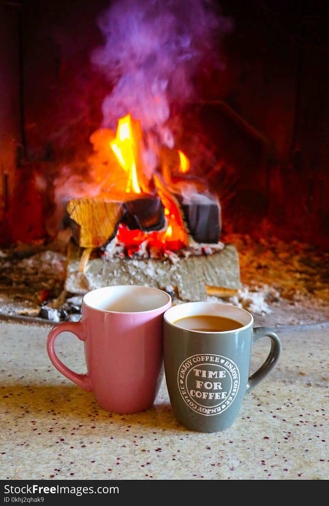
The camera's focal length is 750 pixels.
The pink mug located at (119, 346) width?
roughly 11.9 centimeters
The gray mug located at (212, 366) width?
roughly 12.7 centimeters
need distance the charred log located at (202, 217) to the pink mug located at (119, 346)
roughly 51.7 centimeters
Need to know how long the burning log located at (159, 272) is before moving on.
roughly 28.0 centimeters
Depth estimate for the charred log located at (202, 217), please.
roughly 124.3 centimeters
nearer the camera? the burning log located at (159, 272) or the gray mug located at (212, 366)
the gray mug
